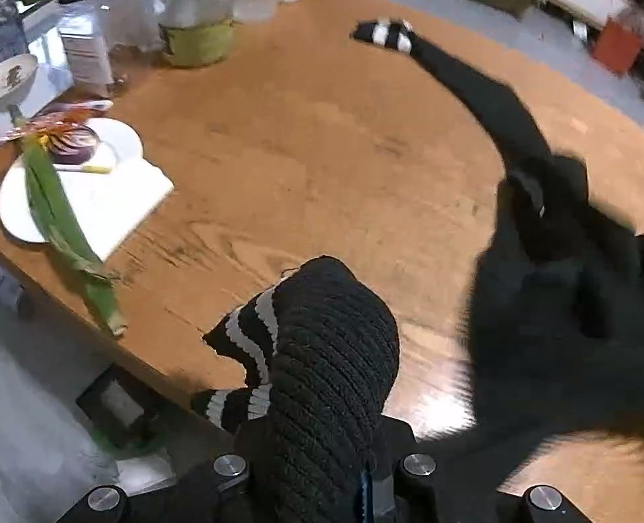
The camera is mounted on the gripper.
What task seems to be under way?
Handling a black garment, perhaps to fold it

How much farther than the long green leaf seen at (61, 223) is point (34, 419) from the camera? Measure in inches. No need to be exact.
11 inches.

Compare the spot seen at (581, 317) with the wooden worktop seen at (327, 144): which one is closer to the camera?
The spot seen at (581, 317).

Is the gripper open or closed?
It looks closed on a bunched part of the black fabric.

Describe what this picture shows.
A gripper holds black ribbed fabric with pale stripes over a wooden table, with more black fabric to the right and a white plate, a long green leaf and bottles to the left.

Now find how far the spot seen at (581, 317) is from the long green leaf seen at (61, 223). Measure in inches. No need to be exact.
18 inches.

